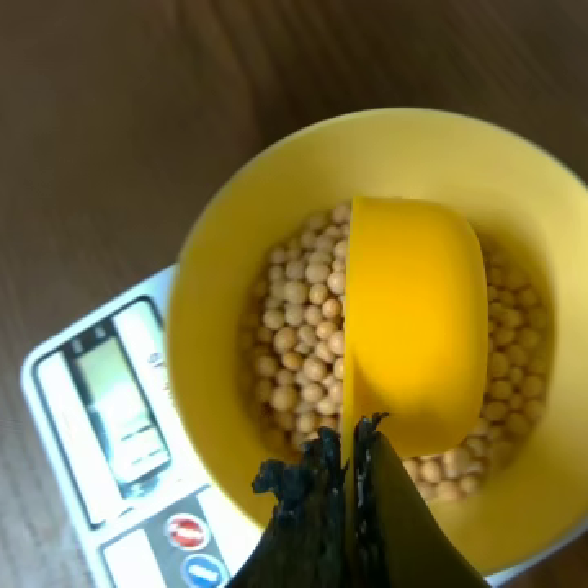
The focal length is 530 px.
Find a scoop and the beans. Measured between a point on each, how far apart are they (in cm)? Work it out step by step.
Scoop: pixel (415, 327), depth ≈ 10.6 cm
Beans: pixel (293, 340), depth ≈ 16.4 cm
Gap across the image ≈ 3.0 cm
Depth gap = 16.4 - 10.6 = 5.8 cm
Total distance = sqrt(gap across the image^2 + depth gap^2) = sqrt(3.0^2 + 5.8^2) = 6.5 cm
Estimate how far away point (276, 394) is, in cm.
16.0
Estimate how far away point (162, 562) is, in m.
0.18
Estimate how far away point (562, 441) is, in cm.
13.8
